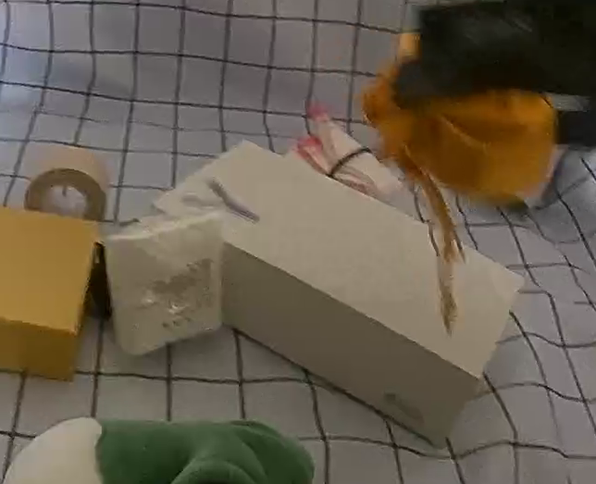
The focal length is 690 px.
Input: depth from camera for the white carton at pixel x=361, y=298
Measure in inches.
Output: 12.3in
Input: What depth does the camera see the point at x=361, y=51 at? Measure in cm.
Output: 53.1cm
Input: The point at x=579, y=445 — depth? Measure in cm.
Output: 34.0cm
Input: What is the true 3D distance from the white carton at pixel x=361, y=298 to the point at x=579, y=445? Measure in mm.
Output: 151mm
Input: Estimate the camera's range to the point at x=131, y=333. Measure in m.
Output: 0.302m
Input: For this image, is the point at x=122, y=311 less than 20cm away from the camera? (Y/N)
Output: N
